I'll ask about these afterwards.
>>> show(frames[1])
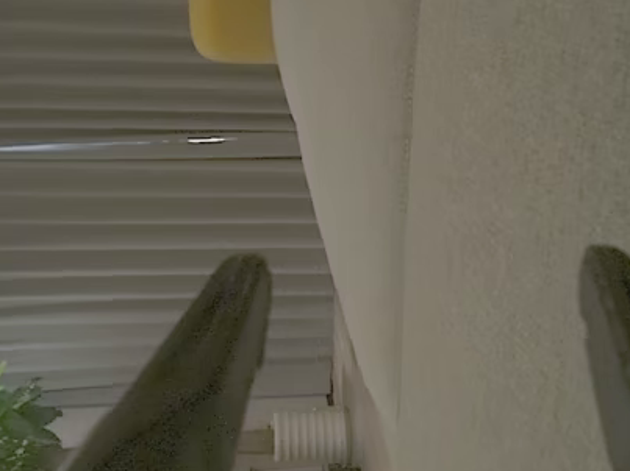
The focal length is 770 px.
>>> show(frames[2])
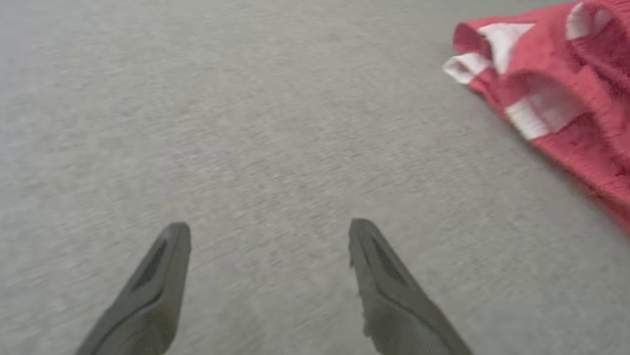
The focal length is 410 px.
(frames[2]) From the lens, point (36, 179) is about 0.13 m away.
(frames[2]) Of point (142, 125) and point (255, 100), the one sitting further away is point (255, 100).
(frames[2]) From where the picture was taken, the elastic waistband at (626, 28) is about 0.20 m away.
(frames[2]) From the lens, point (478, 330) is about 0.14 m away.
